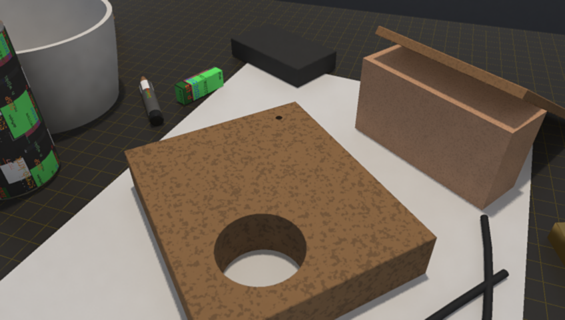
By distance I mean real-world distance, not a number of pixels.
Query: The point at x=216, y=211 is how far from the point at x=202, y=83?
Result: 19.8 centimetres.
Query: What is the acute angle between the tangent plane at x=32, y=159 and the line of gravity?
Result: 0 degrees.
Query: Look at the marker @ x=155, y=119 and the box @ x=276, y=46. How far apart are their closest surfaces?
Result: 10.5 centimetres.
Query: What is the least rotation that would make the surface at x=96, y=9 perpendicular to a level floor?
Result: 6 degrees.
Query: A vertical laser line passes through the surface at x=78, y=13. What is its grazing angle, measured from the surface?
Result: 7 degrees.
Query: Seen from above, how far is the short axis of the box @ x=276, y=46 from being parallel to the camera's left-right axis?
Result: 44 degrees.
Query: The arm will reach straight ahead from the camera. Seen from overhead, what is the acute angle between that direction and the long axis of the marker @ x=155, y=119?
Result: 22 degrees.
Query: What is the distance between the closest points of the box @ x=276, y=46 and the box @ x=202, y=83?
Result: 5.1 centimetres.
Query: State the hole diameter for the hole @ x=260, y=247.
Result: 5.3 centimetres.
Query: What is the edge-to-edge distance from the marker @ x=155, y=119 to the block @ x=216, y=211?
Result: 7.1 centimetres.
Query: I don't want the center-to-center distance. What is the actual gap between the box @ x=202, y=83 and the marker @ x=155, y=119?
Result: 1.8 centimetres.
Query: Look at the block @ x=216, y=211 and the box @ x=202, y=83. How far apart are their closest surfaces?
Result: 9.2 centimetres.
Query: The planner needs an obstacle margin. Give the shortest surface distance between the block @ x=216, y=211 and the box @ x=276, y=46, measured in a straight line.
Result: 7.9 centimetres.
